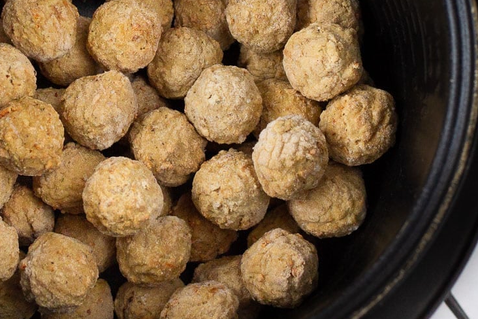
The photo places the browned meatball at pixel (359, 125) at a depth of 356 mm.
To grasp the browned meatball at pixel (359, 125), the gripper must open about 25 mm.
The span of the frozen meatball at pixel (290, 156) from edge to edge is 25 mm.
